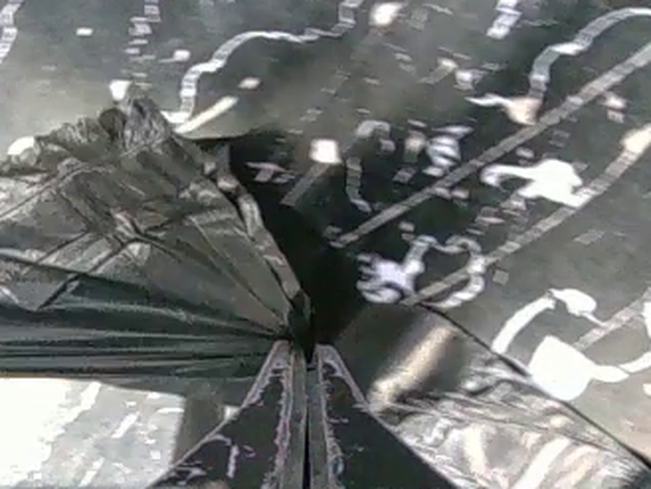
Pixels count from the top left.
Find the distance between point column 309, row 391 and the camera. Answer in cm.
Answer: 11.8
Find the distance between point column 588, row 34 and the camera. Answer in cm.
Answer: 17.5
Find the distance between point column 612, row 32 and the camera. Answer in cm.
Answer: 17.3
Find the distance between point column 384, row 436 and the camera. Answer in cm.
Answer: 9.7
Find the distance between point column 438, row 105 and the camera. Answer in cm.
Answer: 18.8
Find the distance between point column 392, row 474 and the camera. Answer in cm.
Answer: 8.5
